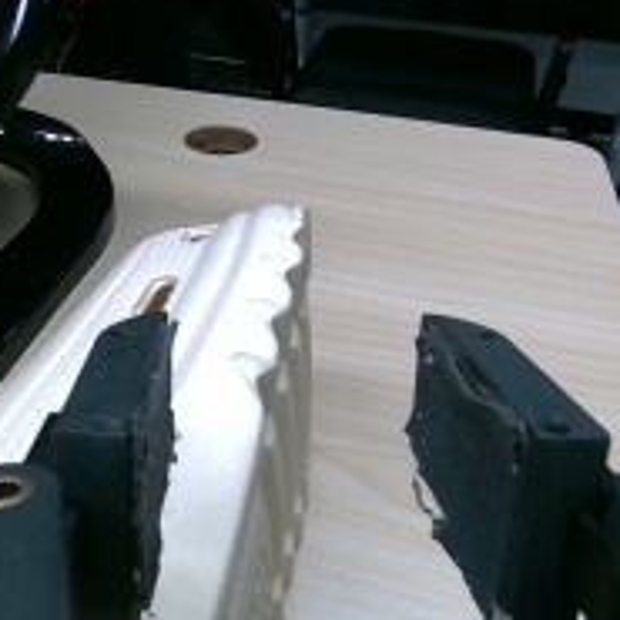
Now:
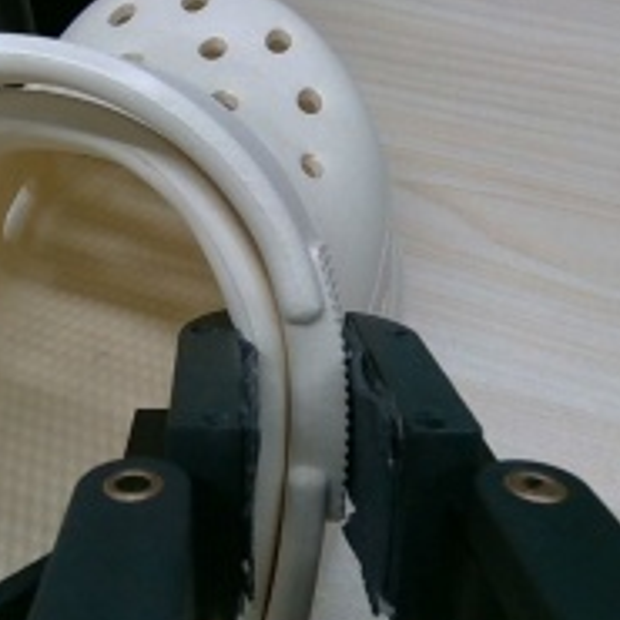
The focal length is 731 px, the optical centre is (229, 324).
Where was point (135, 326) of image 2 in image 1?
hidden
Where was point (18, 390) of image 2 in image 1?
out of view
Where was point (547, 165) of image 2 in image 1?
hidden
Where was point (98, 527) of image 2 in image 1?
on the gripper
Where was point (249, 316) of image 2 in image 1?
hidden
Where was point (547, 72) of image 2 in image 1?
hidden
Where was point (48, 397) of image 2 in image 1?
out of view
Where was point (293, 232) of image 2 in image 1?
hidden
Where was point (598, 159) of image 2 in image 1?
hidden
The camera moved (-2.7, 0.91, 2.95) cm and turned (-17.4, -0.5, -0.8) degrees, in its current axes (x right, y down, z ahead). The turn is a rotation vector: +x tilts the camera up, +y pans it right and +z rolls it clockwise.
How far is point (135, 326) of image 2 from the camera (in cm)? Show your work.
Same point in image 1: hidden, so can't triangulate
Estimated depth ~ 19.4 cm
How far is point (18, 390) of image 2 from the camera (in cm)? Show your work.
Same point in image 1: out of view, so can't triangulate
Estimated depth ~ 18.2 cm
